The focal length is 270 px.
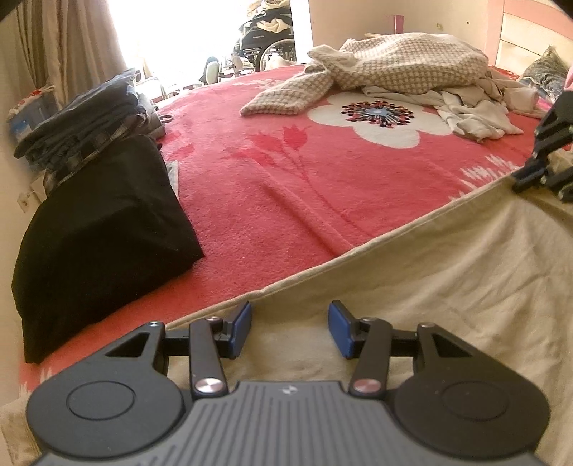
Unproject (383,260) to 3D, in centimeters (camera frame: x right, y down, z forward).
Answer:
(6.0, 0.9, 16.4)

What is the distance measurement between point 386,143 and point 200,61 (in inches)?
94.57

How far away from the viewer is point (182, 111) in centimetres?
48.9

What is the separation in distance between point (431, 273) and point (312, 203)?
11.9 centimetres

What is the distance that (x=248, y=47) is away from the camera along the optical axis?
1.646m

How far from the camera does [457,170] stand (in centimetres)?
25.3

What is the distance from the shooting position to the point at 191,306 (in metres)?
0.174

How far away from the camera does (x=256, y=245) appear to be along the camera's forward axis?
205mm

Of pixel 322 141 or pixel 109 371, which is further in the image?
pixel 322 141

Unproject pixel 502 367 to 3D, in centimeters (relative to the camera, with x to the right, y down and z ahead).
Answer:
(6.3, 3.6, 5.5)

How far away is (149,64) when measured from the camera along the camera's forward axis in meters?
1.512

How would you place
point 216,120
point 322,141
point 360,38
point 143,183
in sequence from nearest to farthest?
point 143,183
point 322,141
point 216,120
point 360,38

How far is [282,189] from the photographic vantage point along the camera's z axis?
242mm

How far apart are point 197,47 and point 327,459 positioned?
2639mm

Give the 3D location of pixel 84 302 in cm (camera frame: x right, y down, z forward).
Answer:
(-16.7, 4.6, 17.0)

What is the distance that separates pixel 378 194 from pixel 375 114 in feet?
0.711

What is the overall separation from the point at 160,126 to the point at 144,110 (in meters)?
0.046

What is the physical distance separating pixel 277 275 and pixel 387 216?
0.344 feet

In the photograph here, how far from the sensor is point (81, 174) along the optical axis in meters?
0.284

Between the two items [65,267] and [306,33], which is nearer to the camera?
[65,267]

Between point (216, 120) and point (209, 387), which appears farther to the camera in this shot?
point (216, 120)

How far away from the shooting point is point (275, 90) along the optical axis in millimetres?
435

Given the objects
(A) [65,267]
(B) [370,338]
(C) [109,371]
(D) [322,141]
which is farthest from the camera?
(D) [322,141]
